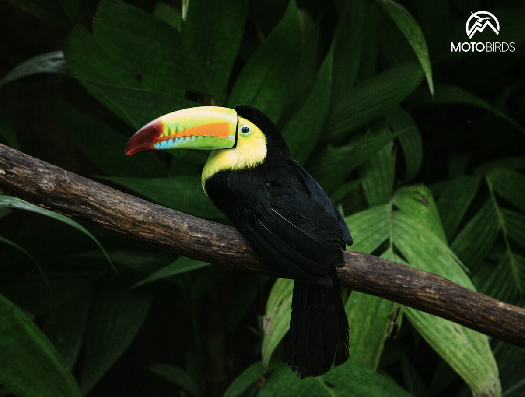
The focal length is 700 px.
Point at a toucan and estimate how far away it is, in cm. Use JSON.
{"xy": [270, 216], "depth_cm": 92.9}
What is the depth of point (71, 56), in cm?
127.4
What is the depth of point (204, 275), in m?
1.317
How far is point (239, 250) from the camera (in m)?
0.936
